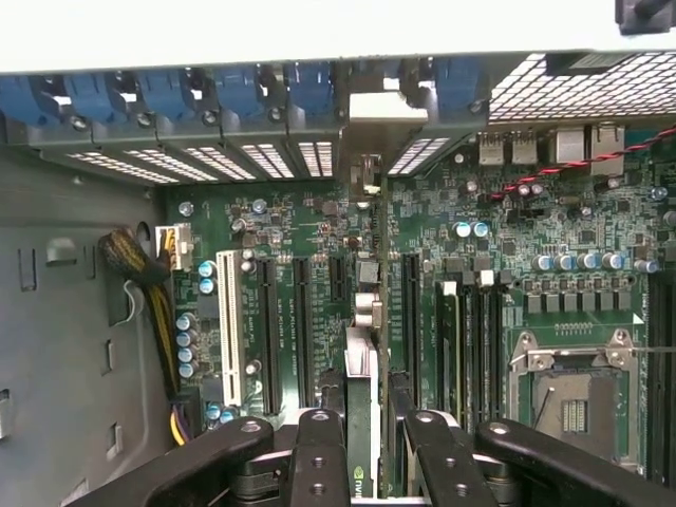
- What distance separates the CPU socket near (575, 386) from the camera?
- I'd say 24.1 cm.
- How much distance separates the camera from the gpu near (362, 392)?
- It's about 13.6 cm away.
- Tell me which of the point at (669, 167) and the point at (127, 237) is more distant from the lens.
- The point at (669, 167) is farther.
- Quick one: depth of the point at (675, 381)?
- I'd say 23.9 cm.
